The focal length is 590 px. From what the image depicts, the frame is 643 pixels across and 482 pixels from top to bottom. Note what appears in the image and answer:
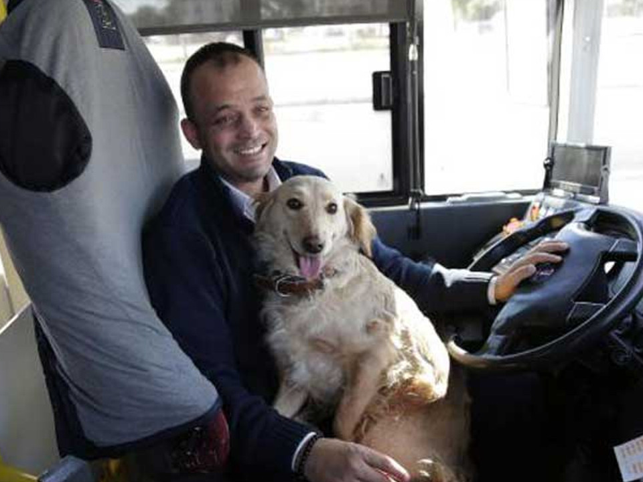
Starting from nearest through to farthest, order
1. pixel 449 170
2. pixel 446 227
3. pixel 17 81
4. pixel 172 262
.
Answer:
1. pixel 17 81
2. pixel 172 262
3. pixel 446 227
4. pixel 449 170

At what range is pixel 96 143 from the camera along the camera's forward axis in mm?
1110

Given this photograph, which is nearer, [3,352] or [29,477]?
[29,477]

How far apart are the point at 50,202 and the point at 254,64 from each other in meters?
0.67

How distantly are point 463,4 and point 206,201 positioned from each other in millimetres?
2018

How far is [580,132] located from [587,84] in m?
0.25

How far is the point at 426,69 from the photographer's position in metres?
2.92

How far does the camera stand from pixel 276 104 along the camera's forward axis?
3.12 meters

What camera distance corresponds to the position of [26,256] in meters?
1.06

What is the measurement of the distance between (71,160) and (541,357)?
0.99m

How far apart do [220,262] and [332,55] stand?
1.86 meters

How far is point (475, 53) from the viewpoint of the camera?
306 cm

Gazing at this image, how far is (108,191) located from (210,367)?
43 cm

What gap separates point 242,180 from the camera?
61.1 inches

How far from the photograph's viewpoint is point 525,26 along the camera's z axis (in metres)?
2.95

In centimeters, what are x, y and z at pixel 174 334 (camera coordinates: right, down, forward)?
(-31, 20, 126)

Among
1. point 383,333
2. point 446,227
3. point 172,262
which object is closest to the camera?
point 172,262

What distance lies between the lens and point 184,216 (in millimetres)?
1342

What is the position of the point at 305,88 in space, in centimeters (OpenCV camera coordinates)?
(-9, -81, 313)

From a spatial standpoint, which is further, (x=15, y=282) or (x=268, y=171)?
(x=15, y=282)

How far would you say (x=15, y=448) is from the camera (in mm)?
1602

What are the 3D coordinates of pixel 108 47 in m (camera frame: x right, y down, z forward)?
(-0.44, -0.40, 1.23)

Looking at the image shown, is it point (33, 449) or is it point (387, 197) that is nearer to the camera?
point (33, 449)
